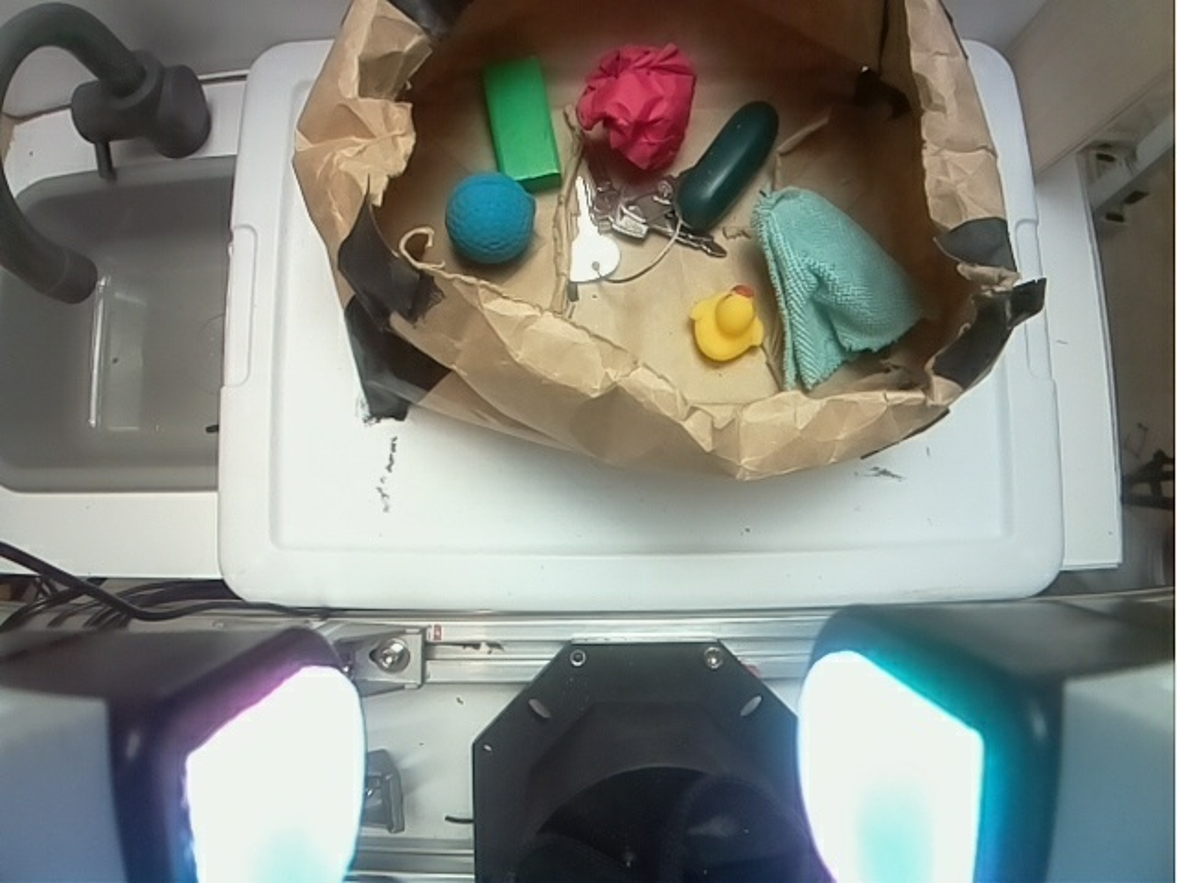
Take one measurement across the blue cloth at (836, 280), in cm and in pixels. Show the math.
True size ≈ 6.0 cm
Endpoints: (776, 293), (900, 267)
Apparent size = √((900 - 776)² + (293 - 267)²) = 127 px
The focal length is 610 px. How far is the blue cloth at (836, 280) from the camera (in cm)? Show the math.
Depth = focal length · true size / apparent size = 610 · 6.0 / 127 = 28.8 cm
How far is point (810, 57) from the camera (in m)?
0.293
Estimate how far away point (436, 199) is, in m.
0.307
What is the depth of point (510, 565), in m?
0.287
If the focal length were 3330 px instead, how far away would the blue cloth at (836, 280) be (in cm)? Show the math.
Depth = focal length · true size / apparent size = 3330 · 6.0 / 127 = 157.3 cm
